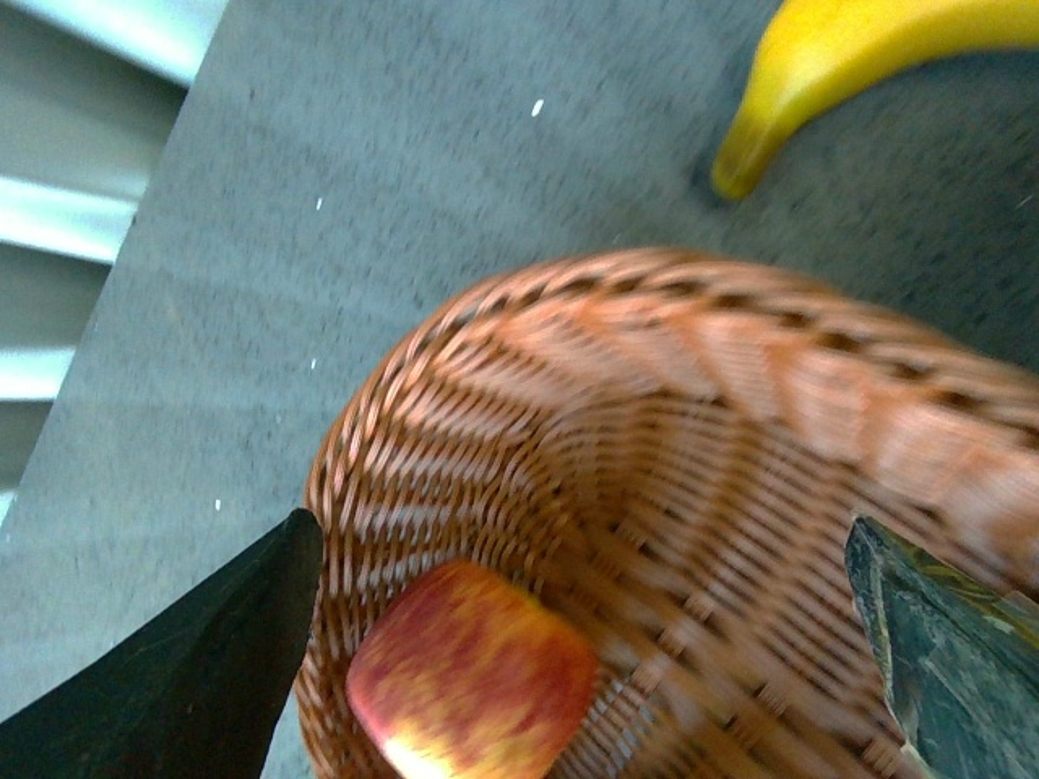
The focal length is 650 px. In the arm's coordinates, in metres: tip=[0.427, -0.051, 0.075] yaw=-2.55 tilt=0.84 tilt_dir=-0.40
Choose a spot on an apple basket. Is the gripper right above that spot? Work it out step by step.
Apple basket: pixel (651, 434)
Going straight down, the gripper lands at: (738, 519)
Gap right in the picture ≈ -0.028 m
Gap up in the picture ≈ 0.028 m
Picture right, in the arm's axes = (cos(yaw), sin(yaw)) = (cos(-2.55), sin(-2.55)) = (-0.830, -0.558)
Picture up, in the arm's axes = (-sin(yaw), cos(yaw)) = (0.558, -0.830)
Move = gap right × picture right + gap up × picture up = -0.028 × (-0.830, -0.558) + 0.028 × (0.558, -0.830) = (0.039, -0.008) m
New position = tip + move = (0.427, -0.051) + (0.039, -0.008) = (0.466, -0.059) m
Distance to move = √(0.039² + (-0.008)²) = 0.040 m
Lined up (within 0.02 m)? 0.040 ≥ 0.02, so no
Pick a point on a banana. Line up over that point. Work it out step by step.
Banana: pixel (823, 49)
Going straight down, the gripper lands at: (738, 519)
Gap right in the picture ≈ 0.032 m
Gap up in the picture ≈ 0.137 m
Picture right, in the arm's axes = (cos(yaw), sin(yaw)) = (cos(-2.55), sin(-2.55)) = (-0.830, -0.558)
Picture up, in the arm's axes = (-sin(yaw), cos(yaw)) = (0.558, -0.830)
Move = gap right × picture right + gap up × picture up = 0.032 × (-0.830, -0.558) + 0.137 × (0.558, -0.830) = (0.050, -0.132) m
New position = tip + move = (0.427, -0.051) + (0.050, -0.132) = (0.477, -0.183) m
Distance to move = √(0.050² + (-0.132)²) = 0.141 m
Already lined up (within 0.02 m)? 0.141 ≥ 0.02, so no
